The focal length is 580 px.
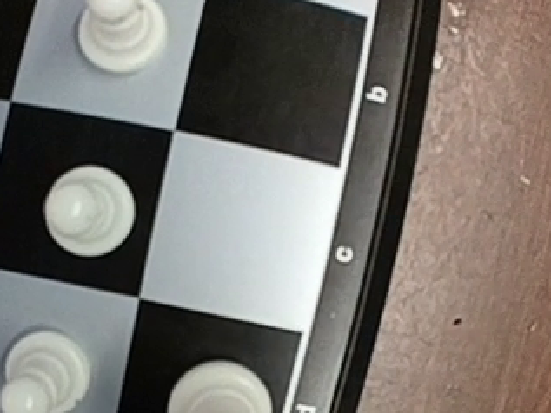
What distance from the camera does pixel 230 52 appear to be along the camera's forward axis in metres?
0.107

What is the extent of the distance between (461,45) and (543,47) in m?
0.024

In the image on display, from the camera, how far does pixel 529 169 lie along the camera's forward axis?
13.5cm

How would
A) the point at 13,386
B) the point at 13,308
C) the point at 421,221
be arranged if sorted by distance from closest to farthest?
the point at 13,386
the point at 13,308
the point at 421,221

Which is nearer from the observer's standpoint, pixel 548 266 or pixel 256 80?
pixel 256 80

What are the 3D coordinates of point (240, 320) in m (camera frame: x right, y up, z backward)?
(-0.006, -0.021, -0.106)

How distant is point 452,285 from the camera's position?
13.1 centimetres

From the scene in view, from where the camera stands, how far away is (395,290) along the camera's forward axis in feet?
0.422

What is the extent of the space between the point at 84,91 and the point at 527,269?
0.108 meters

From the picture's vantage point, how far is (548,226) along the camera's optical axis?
0.136 meters

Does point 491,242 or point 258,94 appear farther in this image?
point 491,242

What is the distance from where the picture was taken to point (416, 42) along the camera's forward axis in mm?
114

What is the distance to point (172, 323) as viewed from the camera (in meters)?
0.104

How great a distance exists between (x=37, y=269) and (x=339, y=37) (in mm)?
72

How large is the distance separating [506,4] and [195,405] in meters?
0.119

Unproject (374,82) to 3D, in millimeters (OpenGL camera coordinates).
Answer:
(19, 24, -112)

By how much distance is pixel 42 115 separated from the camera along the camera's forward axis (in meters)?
0.101

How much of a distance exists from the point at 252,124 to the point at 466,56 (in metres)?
0.060

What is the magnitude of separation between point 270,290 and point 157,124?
37mm

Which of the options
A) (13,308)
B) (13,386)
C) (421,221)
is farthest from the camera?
(421,221)

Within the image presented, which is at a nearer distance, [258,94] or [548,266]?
[258,94]

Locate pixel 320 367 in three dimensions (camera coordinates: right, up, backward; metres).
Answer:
(0.009, -0.030, -0.109)

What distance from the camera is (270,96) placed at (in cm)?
10.8
